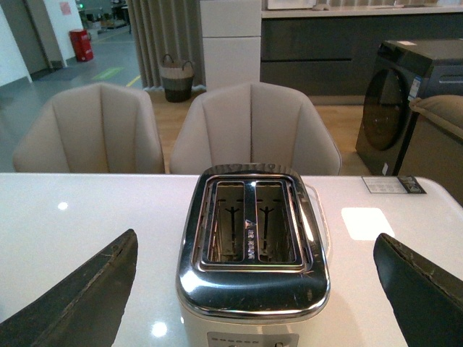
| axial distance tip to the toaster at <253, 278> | 115 millimeters |
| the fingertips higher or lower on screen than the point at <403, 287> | higher |
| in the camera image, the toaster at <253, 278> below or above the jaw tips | below |
